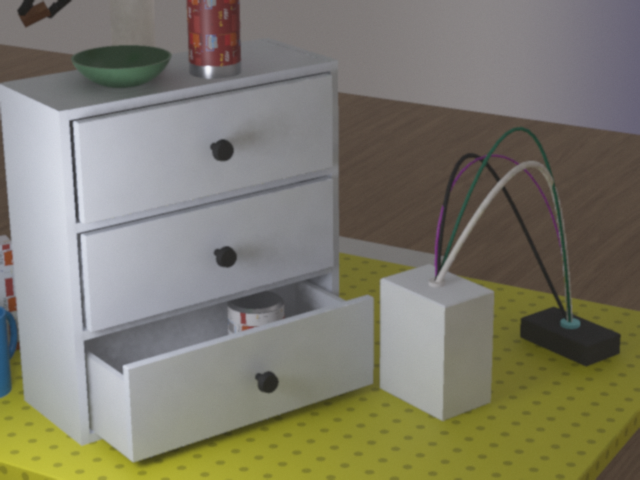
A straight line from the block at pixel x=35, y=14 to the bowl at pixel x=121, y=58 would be 1.0 metres long.
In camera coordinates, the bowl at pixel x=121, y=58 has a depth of 2.0 metres.
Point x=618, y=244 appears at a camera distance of 5.3 metres.
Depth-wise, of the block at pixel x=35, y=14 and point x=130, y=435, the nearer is point x=130, y=435.
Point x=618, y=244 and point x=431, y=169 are 1.0 metres apart.
